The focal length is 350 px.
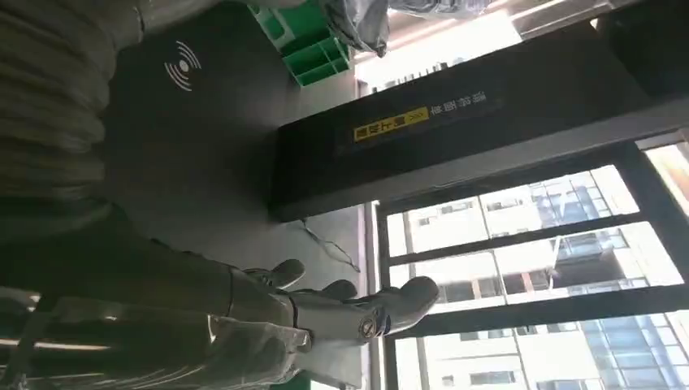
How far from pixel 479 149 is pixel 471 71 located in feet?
0.382

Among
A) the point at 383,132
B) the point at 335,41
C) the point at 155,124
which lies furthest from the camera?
the point at 335,41

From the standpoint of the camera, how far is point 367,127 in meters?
0.440

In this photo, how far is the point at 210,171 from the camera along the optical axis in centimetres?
36.5

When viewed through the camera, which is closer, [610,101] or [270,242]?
[610,101]

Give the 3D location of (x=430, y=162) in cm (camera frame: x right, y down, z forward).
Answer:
(9.1, -3.8, 37.4)

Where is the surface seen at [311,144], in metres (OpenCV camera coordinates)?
(-0.045, -0.072, 0.473)

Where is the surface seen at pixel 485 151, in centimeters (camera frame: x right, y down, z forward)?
(14.1, -4.6, 35.2)

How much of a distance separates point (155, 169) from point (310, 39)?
0.422 meters

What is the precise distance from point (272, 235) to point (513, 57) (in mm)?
365

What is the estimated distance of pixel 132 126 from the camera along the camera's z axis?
0.907 ft

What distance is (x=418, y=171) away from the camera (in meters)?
0.380

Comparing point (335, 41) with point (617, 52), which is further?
point (335, 41)

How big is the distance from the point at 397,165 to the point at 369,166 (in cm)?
3.5

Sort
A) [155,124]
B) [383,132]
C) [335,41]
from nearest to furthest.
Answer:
[155,124]
[383,132]
[335,41]

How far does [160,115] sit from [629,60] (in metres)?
0.438

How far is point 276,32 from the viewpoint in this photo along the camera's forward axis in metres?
0.595

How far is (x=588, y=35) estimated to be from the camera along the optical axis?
14.38 inches

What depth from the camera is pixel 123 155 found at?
0.866 feet

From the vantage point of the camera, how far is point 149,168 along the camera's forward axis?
28.6cm

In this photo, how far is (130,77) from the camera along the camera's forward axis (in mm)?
282

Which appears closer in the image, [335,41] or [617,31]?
[617,31]

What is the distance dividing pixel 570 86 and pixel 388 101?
19.7 cm
